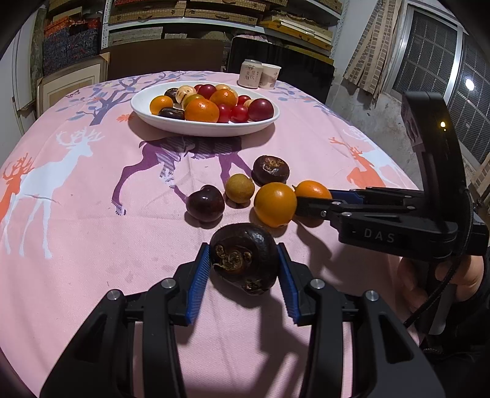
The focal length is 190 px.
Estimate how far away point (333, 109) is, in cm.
152.1
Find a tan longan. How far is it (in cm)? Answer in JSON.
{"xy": [239, 188], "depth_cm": 16.7}
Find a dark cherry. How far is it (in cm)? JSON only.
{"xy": [205, 203], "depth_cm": 14.5}
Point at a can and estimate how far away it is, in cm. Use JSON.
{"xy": [250, 73], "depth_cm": 46.4}
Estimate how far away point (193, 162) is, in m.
0.207
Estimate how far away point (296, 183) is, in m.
0.217
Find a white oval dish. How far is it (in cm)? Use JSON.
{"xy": [202, 127], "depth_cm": 20.2}
